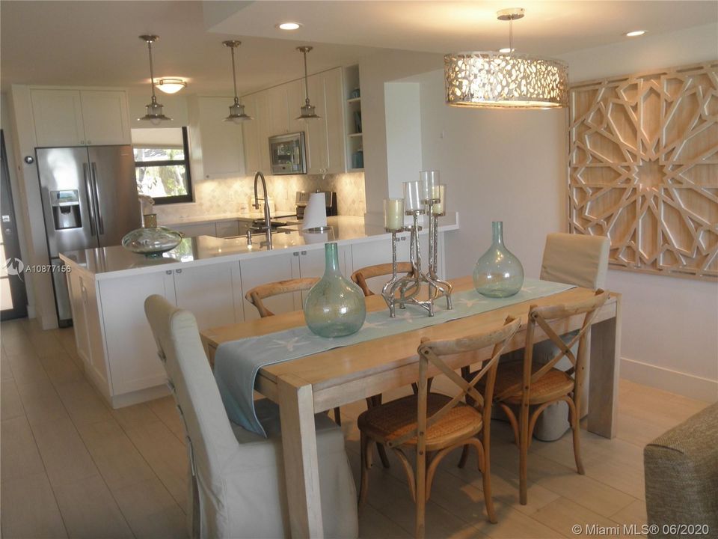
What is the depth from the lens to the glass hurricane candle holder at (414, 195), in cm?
265.6
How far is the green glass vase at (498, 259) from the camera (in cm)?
291.2
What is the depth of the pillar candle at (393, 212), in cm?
256.1
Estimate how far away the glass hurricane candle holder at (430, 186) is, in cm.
271.5
